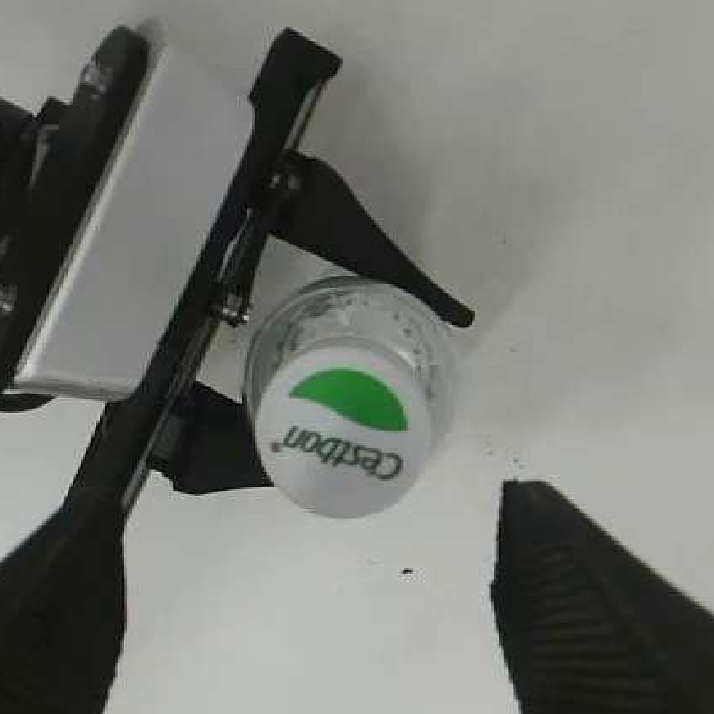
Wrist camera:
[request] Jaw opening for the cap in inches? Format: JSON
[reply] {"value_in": 1.2}
